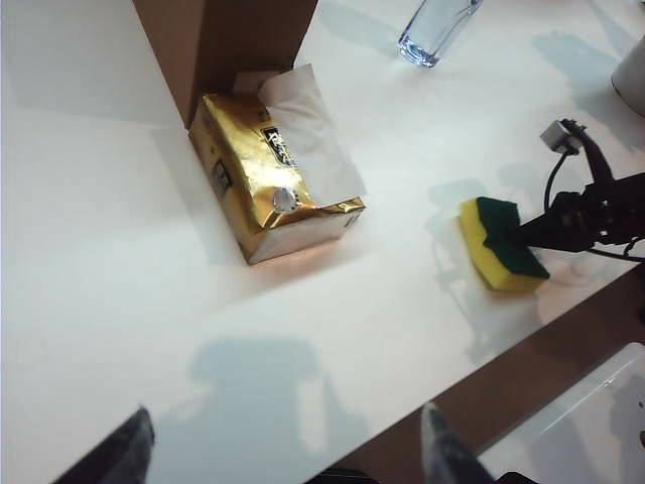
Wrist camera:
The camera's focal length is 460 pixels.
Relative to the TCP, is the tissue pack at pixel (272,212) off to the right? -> No
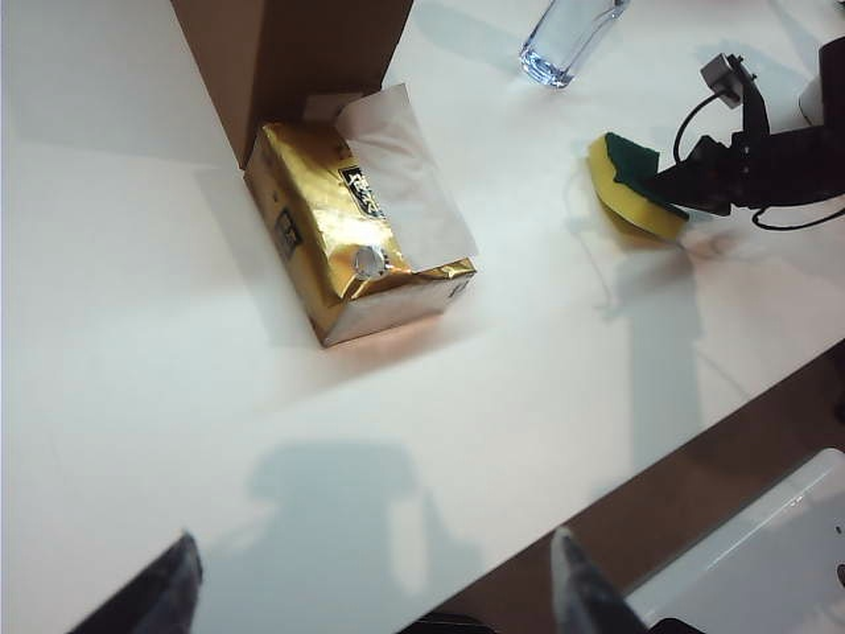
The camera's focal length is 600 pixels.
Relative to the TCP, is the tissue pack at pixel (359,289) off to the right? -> No
